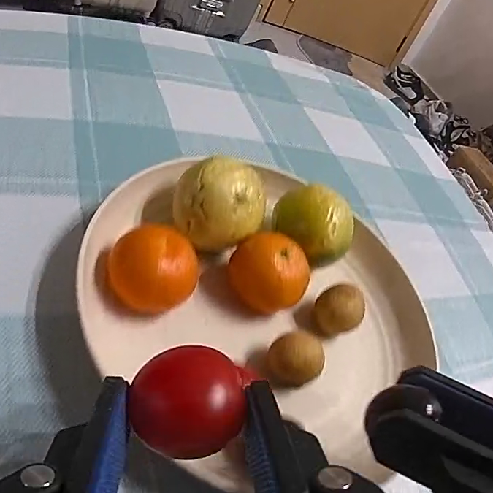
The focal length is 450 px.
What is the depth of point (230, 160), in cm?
22.4
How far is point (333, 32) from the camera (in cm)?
204.6
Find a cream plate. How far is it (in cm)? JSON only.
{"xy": [404, 329], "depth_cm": 24.6}
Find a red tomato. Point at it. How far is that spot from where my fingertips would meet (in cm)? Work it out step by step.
Where the fingertips would meet: at (186, 391), depth ~ 13.1 cm
Red tomato: at (188, 402), depth ~ 11.1 cm
Ahead = object depth - fingertip depth = 11.1 - 13.1 = -2.0 cm
Right of the fingertips ~ 0.1 cm
Down from the fingertips ~ -0.2 cm
Distance = sqrt(ahead**2 + right**2 + down**2) = sqrt((-2.0)**2 + 0.1**2 + (-0.2)**2) = 2.0 cm
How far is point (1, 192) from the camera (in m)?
0.231
